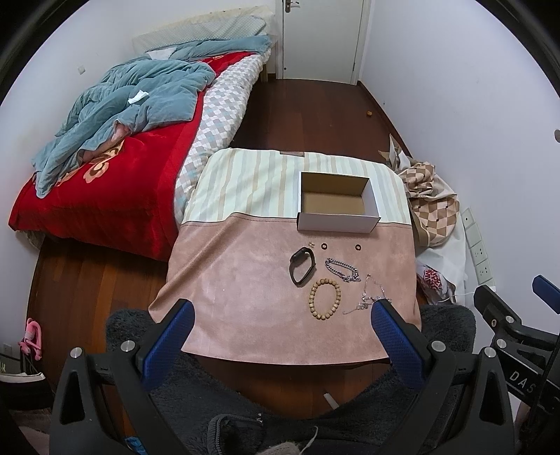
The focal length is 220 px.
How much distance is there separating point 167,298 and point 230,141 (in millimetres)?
591

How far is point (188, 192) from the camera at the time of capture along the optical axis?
0.536 meters

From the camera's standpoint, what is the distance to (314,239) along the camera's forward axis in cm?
48.0

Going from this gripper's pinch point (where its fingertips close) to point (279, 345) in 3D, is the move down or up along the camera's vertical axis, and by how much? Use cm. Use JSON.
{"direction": "down", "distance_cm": 16.9}

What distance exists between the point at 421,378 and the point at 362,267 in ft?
1.351

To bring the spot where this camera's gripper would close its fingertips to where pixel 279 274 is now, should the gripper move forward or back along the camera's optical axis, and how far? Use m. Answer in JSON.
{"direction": "forward", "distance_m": 0.309}

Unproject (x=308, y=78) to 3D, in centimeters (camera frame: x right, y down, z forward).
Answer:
(30.3, -181.5, 195.1)

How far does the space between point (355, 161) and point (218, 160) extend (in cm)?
41.7

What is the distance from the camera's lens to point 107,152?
61.4 centimetres

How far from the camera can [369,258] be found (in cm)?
45.8

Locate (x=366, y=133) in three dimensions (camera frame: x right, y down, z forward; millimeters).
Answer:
(656, -799, 1427)

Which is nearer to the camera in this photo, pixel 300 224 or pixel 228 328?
pixel 228 328

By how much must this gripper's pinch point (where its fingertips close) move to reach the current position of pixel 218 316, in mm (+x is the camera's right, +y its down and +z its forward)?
(-124, 123, 264)

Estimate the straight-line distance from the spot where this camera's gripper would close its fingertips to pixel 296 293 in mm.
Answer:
302

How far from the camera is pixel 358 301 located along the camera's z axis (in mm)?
412

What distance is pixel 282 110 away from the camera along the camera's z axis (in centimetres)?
155.7

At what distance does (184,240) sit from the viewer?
1.547 feet

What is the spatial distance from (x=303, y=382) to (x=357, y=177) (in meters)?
0.741

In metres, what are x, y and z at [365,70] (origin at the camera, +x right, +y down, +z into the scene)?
(0.907, -1.811, 1.673)

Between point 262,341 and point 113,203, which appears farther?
point 113,203

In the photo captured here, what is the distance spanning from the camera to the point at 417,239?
841 millimetres

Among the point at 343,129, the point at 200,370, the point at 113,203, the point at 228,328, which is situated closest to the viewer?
the point at 200,370

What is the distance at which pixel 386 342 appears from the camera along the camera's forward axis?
87 mm

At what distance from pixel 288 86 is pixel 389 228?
2045mm

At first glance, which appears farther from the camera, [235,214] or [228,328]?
[235,214]

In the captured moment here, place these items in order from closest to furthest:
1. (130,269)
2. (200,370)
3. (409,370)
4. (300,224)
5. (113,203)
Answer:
1. (409,370)
2. (200,370)
3. (300,224)
4. (113,203)
5. (130,269)

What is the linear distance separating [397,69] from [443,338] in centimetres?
180.8
